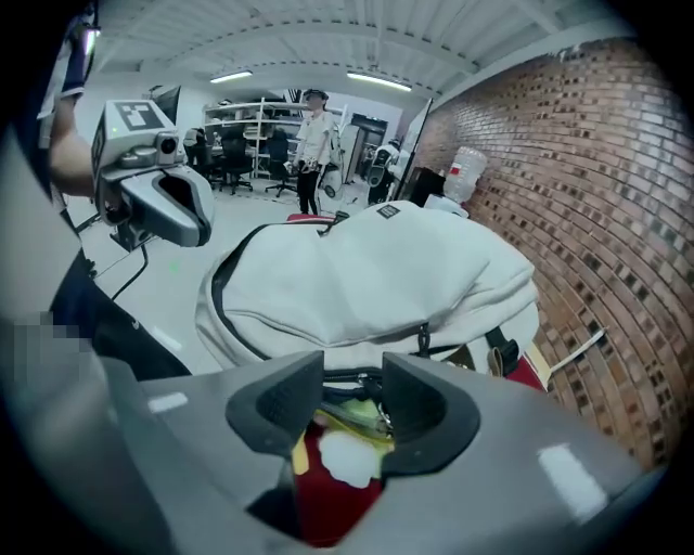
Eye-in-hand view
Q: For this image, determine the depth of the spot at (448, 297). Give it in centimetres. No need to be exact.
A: 14 cm
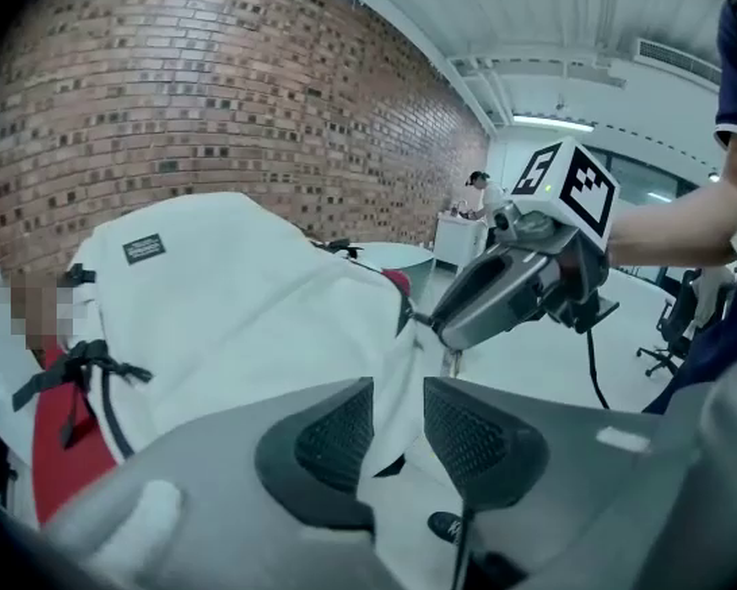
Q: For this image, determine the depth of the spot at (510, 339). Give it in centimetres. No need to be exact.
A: 137 cm
